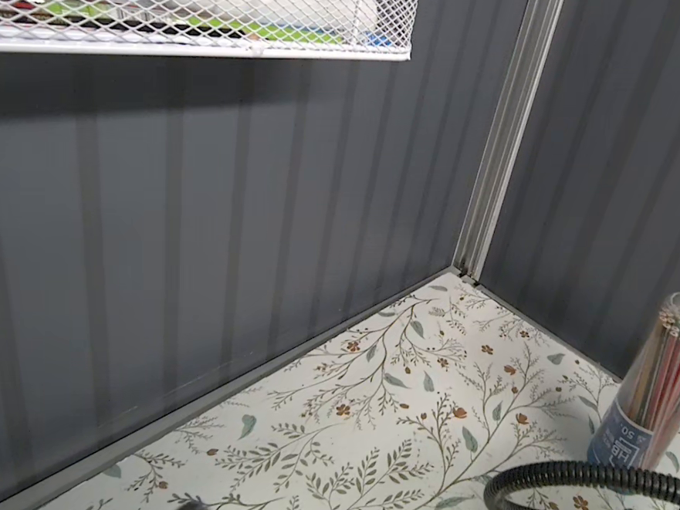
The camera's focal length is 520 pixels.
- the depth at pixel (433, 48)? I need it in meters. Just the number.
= 0.561
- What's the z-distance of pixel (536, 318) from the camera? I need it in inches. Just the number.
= 30.8
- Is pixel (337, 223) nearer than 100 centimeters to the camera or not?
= Yes.
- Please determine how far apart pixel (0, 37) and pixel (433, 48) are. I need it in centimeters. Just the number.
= 43.8
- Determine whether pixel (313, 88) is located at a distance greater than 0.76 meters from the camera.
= No.
